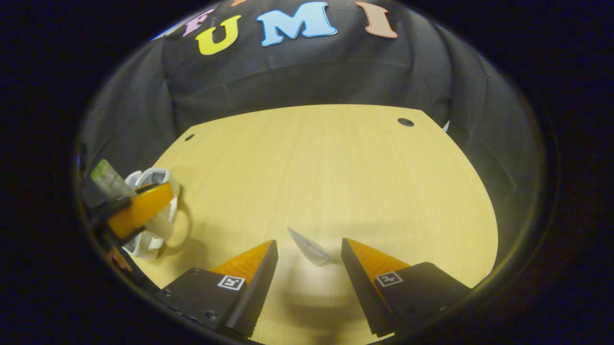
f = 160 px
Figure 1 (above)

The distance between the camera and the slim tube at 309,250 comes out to 87 millimeters.
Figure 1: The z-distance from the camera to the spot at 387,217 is 195 millimeters.
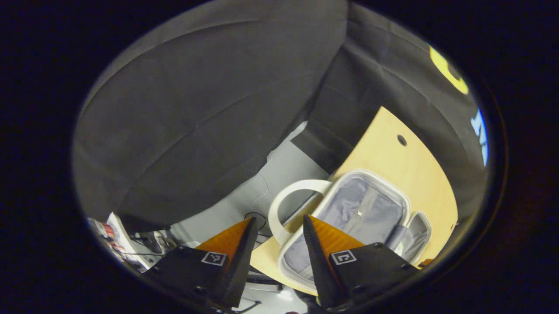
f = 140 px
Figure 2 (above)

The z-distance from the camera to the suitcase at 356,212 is 257 millimeters.
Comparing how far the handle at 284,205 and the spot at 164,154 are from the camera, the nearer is the spot at 164,154.
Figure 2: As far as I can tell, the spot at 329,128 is 1229 millimeters from the camera.
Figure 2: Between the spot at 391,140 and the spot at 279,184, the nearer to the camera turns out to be the spot at 391,140.
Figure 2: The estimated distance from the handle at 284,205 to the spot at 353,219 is 1016 millimeters.
